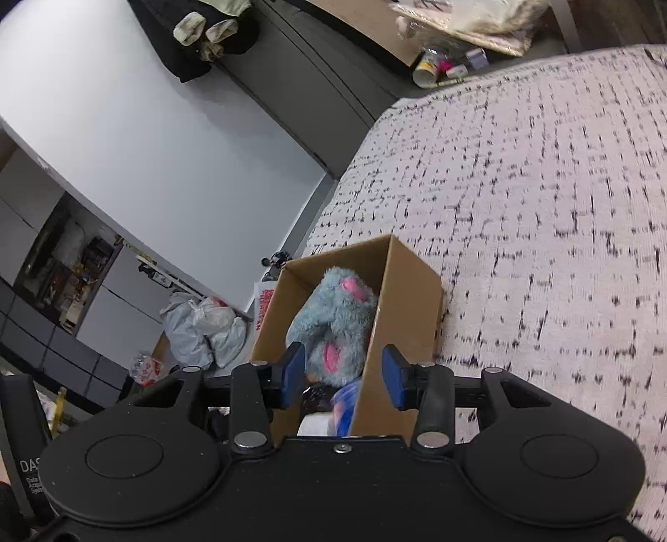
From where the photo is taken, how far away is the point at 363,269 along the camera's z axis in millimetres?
295

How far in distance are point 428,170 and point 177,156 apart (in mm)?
1147

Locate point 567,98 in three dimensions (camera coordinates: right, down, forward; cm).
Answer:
(29.8, -23.4, 28.0)

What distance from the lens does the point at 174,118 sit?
1087 mm

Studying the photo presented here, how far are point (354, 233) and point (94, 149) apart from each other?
1167 mm

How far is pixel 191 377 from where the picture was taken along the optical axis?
8.1 centimetres

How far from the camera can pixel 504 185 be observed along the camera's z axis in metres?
0.293

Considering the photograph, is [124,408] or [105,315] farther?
[105,315]

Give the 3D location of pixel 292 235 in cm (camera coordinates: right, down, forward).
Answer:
(-24.2, -19.5, 151.1)

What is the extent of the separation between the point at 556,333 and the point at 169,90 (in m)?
1.525

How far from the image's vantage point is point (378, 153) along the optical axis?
1.750 ft

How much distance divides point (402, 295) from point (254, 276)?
1259 mm

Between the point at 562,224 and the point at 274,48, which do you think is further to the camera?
the point at 274,48

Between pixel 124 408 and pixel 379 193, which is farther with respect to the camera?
pixel 379 193

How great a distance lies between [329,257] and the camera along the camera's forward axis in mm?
296

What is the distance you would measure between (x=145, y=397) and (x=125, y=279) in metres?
2.392

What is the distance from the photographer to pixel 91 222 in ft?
6.321

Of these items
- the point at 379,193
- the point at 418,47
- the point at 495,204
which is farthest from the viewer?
the point at 418,47

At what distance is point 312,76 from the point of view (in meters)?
1.114

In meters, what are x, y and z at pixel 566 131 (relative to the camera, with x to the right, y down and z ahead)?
(0.260, -0.166, 0.263)

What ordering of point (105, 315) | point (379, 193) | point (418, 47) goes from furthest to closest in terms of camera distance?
1. point (105, 315)
2. point (418, 47)
3. point (379, 193)

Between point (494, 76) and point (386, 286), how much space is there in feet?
1.528

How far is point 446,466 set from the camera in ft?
0.158
